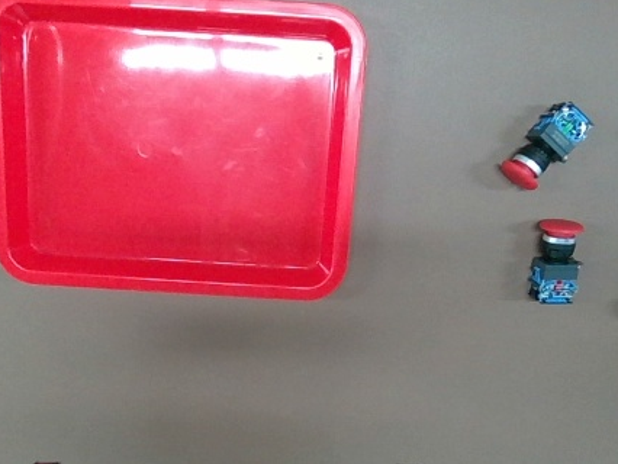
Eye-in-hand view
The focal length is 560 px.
Estimate how far from the lens pixel (35, 390) is. Tell me briefly. Answer: The camera's distance to pixel (35, 390) comes out to 55.9 cm.
Range to pixel (92, 419)? Tell me briefly. Answer: The camera sees pixel (92, 419) at a depth of 56.9 cm.
Camera-to-pixel (417, 57) range? Answer in a sentence. Answer: From where the picture was taken, pixel (417, 57) is about 53.1 cm away.
What's the range from the camera to pixel (594, 54)? Tell me briefly. Answer: Pixel (594, 54) is at a depth of 54.4 cm.
Compute the depth of pixel (560, 403) in camera coordinates. Tell me briefly. Answer: Pixel (560, 403) is at a depth of 60.6 cm.
So how far is pixel (350, 115) from pixel (560, 403)? Tell me briefly. Answer: The Euclidean distance from pixel (350, 115) to pixel (560, 403) measures 37.9 cm.
Please tell me the depth of pixel (350, 115) as seen from the camera. Tell me briefly. Answer: Pixel (350, 115) lies at roughly 51.1 cm from the camera.
Give me the range from the camera to pixel (359, 319). Tell me briefly. Answer: The depth of pixel (359, 319) is 57.2 cm.
